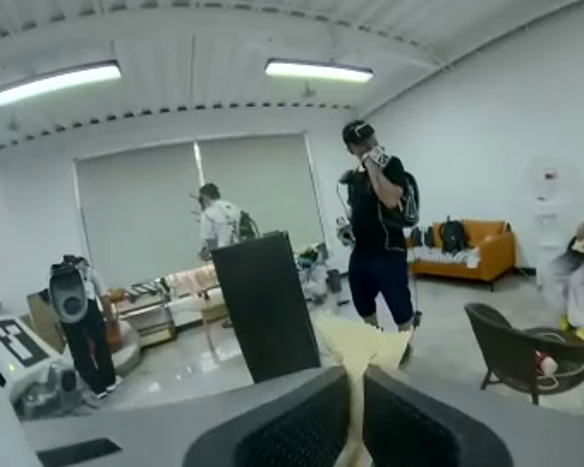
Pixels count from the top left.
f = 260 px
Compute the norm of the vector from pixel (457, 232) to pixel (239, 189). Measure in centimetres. Estimated: 308.3 centimetres.
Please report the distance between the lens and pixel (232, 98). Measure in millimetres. About 3479 millimetres from the camera.
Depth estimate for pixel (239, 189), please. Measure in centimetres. Maybe 397.4 centimetres.
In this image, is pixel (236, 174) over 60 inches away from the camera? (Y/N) Y.
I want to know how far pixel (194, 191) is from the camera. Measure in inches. Close to 150.4 inches.
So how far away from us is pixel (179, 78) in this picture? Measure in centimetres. Close to 271.3 centimetres.
